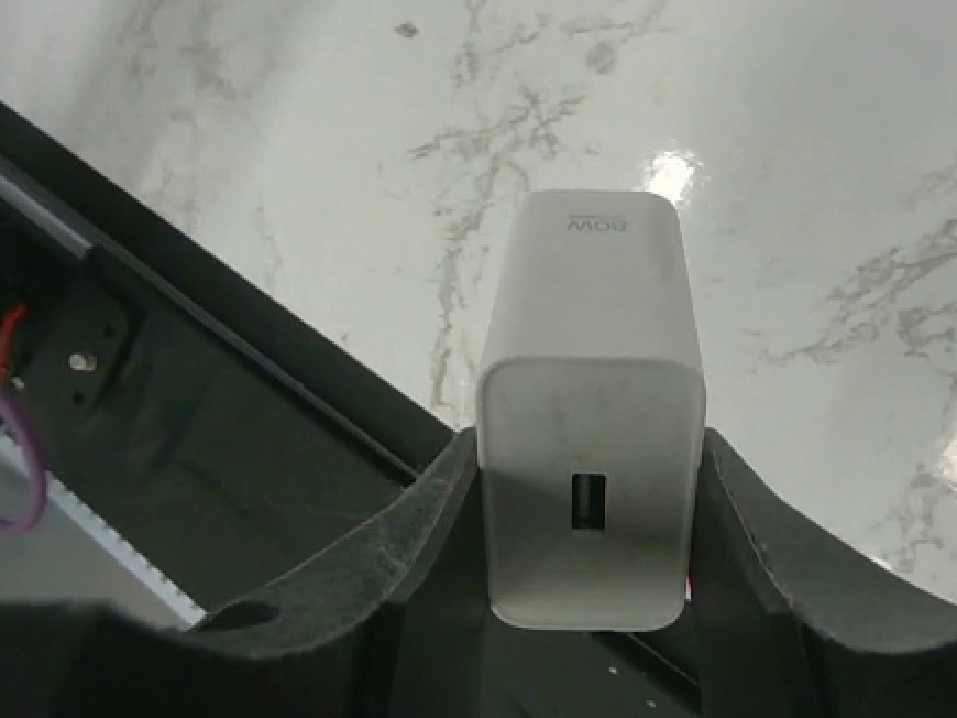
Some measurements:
estimated depth of the white USB charger block near (586, 357): 117 millimeters.
the white USB charger block near (586, 357) longest visible dimension: 74 millimeters.
estimated width of the white USB charger block near (586, 357): 32 millimeters.
